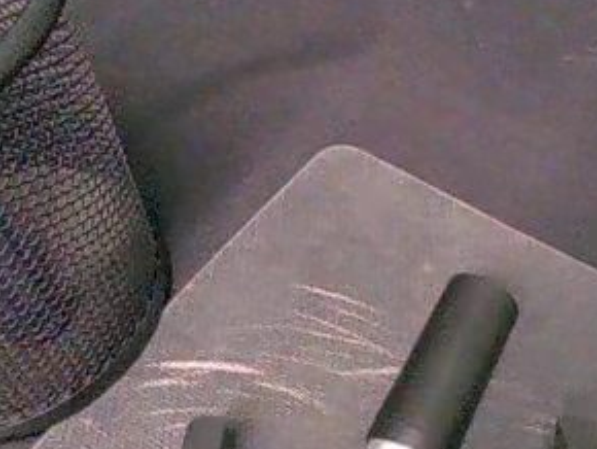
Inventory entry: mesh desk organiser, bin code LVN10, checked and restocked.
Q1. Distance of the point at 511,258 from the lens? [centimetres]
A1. 21.8

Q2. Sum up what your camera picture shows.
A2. A dark mesh container sits beside a flat sheet with a rounded corner on a greyish surface, with a dark cylindrical object at the lower right.

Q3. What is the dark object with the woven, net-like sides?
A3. It looks like a round mesh container, such as a pen cup or a small basket.

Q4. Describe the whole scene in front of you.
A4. A dark mesh container stands at the left on a dull, greyish surface. Next to it is a flat, clear-looking sheet with a rounded corner and curved, shiny streaks across it. A dark cylindrical object reaches in from the bottom edge at the right, with other dark shapes partly visible along the same edge.

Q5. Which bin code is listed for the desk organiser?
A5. Bin code LVN10

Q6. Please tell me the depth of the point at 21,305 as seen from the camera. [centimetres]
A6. 17.0

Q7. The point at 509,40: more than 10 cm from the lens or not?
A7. Yes.

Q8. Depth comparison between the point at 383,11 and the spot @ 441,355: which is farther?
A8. point at 383,11

